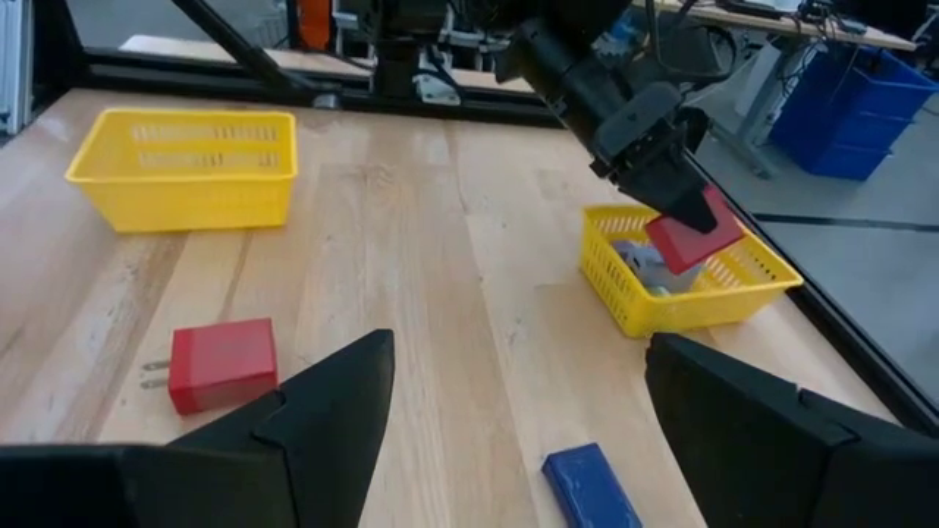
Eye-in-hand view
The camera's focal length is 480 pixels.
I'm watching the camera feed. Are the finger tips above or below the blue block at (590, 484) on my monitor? Above.
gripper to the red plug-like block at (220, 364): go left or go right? Left.
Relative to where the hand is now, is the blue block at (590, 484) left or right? Right.
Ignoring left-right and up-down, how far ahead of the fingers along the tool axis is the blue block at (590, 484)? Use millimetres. 107 millimetres.
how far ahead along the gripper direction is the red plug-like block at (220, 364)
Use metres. 0.136 metres.
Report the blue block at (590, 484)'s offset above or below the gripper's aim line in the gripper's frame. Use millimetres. 149 millimetres down.
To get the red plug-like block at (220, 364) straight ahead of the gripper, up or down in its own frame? Down.
